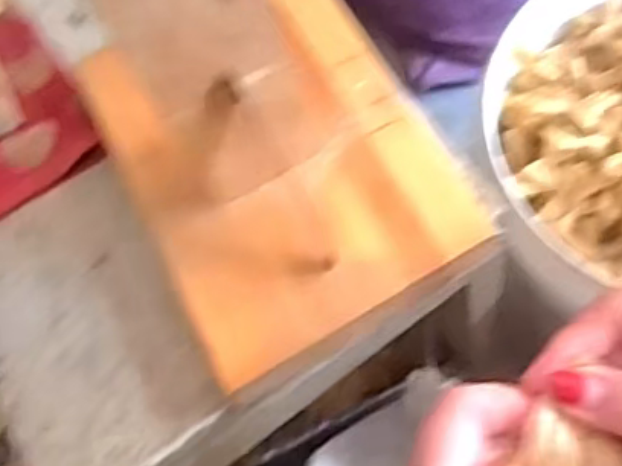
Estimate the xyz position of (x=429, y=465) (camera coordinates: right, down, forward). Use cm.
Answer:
(4.0, 7.8, 28.7)

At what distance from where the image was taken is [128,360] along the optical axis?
43.4cm

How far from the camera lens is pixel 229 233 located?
0.416 meters

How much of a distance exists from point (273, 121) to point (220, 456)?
0.173m

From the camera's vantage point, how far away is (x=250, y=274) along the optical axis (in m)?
0.404

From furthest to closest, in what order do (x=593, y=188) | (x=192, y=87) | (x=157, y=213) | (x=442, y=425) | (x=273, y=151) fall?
(x=593, y=188), (x=157, y=213), (x=273, y=151), (x=192, y=87), (x=442, y=425)

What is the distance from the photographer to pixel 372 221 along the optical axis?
0.404 meters

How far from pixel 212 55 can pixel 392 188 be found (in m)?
0.116

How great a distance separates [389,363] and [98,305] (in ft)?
1.110

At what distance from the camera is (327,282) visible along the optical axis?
0.396 m

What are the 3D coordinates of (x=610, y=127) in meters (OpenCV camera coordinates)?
(0.205, -0.073, 0.562)

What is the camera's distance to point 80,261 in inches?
18.08

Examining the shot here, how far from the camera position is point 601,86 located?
0.601 metres

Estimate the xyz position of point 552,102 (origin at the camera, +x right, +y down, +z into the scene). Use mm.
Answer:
(166, -90, 568)

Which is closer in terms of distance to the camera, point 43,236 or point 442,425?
point 442,425

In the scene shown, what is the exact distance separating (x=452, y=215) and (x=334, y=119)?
0.085 m

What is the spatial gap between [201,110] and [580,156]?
29.8cm

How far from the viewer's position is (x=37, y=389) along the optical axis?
0.434m

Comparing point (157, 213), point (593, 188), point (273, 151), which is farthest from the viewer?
point (593, 188)

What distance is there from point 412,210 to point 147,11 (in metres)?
0.158

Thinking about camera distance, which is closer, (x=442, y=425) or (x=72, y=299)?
(x=442, y=425)

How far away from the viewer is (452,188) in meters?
0.402

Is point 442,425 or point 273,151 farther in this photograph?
point 273,151
